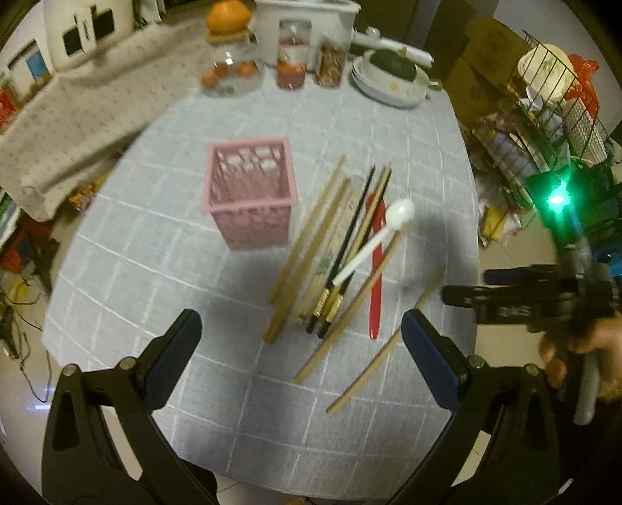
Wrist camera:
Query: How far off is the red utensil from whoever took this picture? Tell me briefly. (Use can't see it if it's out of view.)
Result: Approximately 25.4 centimeters.
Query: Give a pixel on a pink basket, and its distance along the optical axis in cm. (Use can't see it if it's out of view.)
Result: 249,194, 27.7 centimeters
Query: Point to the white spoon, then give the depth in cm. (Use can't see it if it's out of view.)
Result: 373,241, 27.5 centimeters
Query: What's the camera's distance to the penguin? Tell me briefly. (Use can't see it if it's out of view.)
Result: can't see it
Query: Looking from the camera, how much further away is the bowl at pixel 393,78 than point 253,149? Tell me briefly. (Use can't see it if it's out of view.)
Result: 13.2 centimeters more distance.
